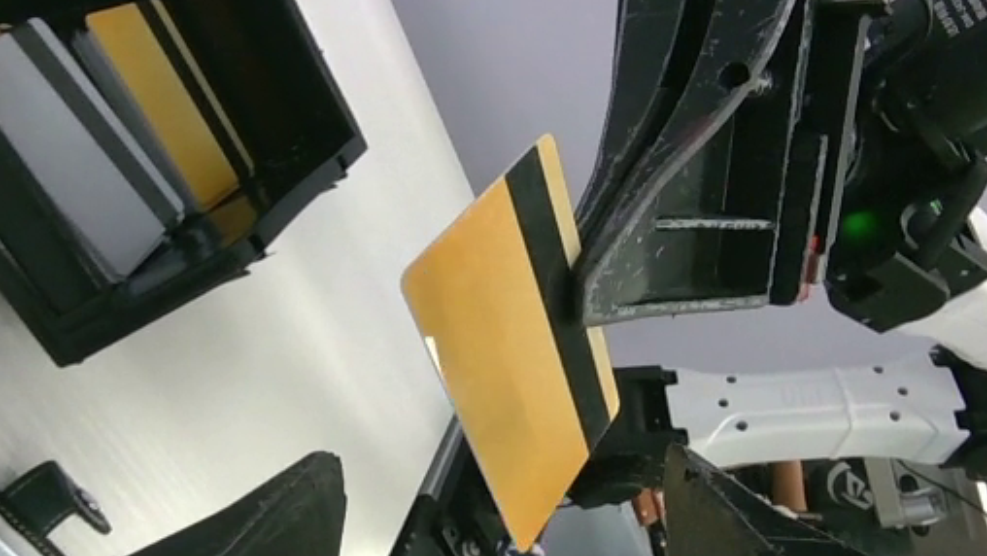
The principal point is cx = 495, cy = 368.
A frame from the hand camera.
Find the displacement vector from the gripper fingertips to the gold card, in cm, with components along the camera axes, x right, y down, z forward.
(0.1, -2.5, 0.9)

